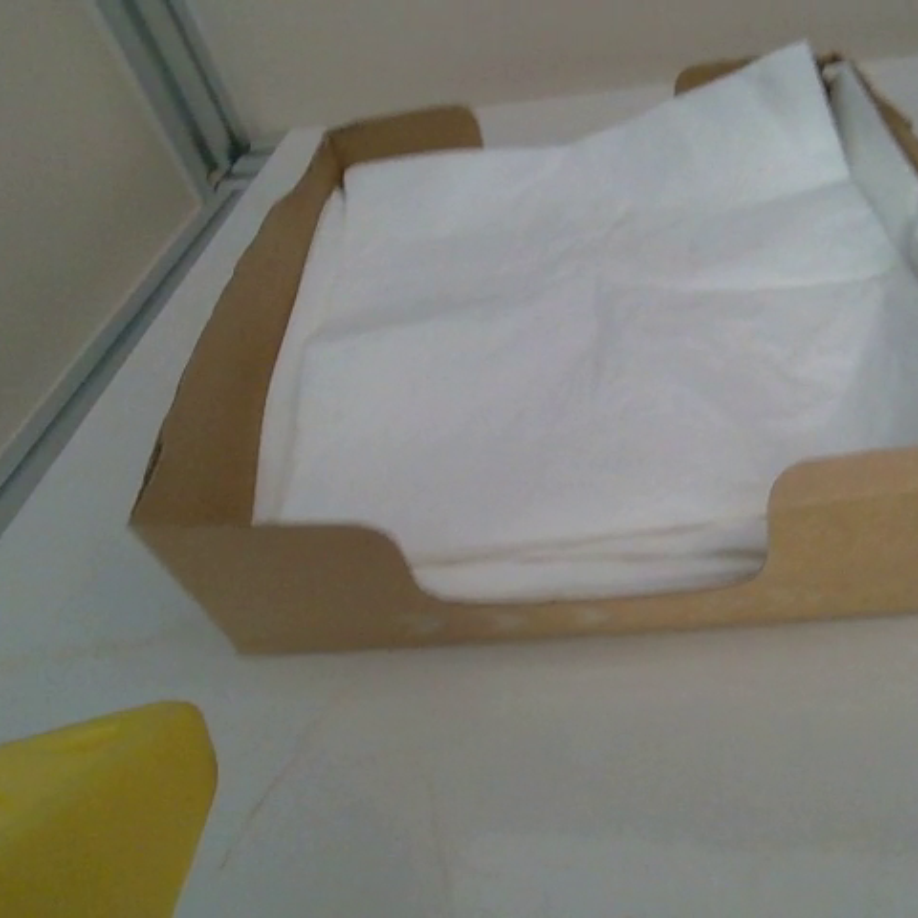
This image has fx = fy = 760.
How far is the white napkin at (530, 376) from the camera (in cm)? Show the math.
True span ~ 20.3 cm
Endpoints: (261, 451), (912, 272)
Apparent span = sqrt((912 - 261)**2 + (451 - 272)**2) = 675 px
Distance = focal length * true span / apparent span = 760 * 20.3 / 675 = 22.9 cm
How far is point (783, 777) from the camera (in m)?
0.165
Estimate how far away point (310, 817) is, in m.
0.173
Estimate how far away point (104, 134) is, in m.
0.423
